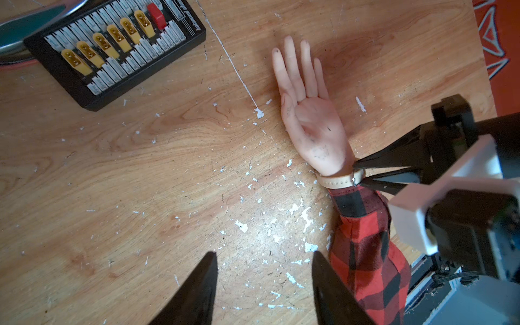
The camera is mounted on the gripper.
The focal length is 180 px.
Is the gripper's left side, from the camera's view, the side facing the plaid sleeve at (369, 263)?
No
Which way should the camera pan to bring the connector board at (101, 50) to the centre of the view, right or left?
Left
